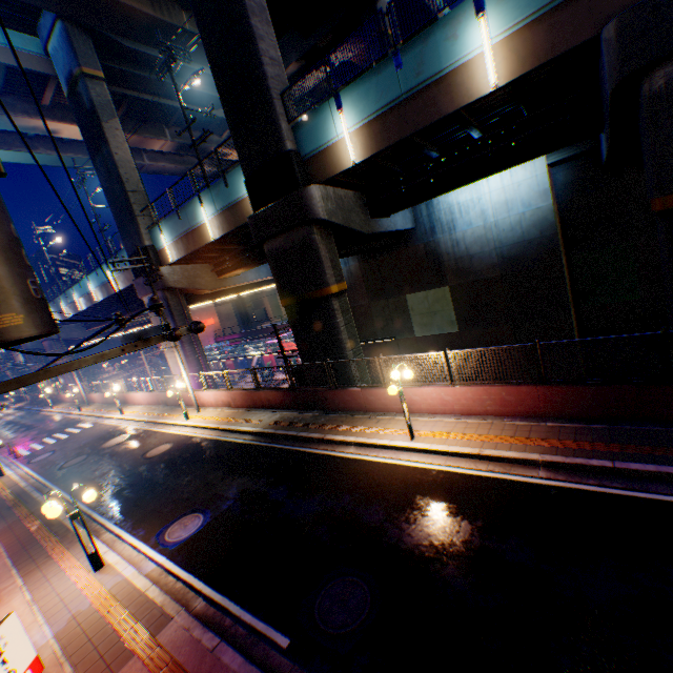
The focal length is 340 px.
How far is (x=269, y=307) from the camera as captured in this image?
79.2 metres

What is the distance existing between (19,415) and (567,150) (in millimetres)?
60466

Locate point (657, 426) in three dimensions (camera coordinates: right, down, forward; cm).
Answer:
(756, 212, 792)

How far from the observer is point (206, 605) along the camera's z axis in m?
6.84

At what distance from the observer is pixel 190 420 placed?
1906 cm

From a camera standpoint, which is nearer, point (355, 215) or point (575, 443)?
point (575, 443)

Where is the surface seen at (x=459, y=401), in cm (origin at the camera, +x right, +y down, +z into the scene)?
(396, 209, 1088)

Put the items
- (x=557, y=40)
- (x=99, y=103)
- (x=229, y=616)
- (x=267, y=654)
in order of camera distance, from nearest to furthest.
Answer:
(x=267, y=654), (x=229, y=616), (x=557, y=40), (x=99, y=103)

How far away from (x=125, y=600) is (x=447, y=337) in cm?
1990

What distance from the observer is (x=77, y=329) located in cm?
4481

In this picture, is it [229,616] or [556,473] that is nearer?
[229,616]

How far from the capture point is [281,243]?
15.4 meters

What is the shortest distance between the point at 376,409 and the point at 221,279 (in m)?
18.1

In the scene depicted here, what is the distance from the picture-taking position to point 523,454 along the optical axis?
27.2 ft

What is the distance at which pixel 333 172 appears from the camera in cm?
1361

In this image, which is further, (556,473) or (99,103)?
(99,103)

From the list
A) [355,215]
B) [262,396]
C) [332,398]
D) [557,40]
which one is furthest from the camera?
[262,396]

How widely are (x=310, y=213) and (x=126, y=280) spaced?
2052cm

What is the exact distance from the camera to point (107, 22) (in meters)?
20.9

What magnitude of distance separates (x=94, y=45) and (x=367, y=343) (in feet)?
87.1

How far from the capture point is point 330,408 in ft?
47.3

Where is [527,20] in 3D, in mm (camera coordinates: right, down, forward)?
(5091, -8430, 8977)

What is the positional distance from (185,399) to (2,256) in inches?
847
